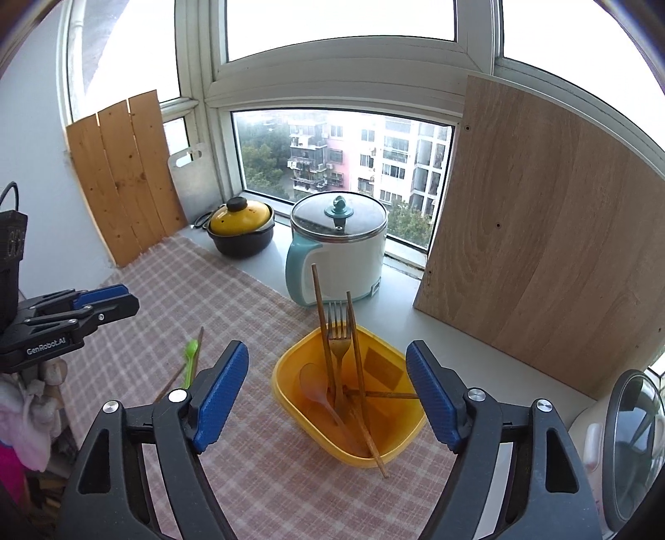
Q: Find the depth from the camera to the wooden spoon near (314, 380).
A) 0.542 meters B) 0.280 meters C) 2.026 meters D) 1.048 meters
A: B)
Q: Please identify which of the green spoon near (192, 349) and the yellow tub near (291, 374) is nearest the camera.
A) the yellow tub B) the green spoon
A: A)
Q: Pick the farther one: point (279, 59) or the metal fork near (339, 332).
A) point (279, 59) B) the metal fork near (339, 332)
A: A)
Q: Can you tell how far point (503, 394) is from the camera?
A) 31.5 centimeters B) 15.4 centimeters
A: A)
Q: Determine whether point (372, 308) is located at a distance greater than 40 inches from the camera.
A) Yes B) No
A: B)
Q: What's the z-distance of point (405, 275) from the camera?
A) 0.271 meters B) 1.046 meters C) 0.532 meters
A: C)
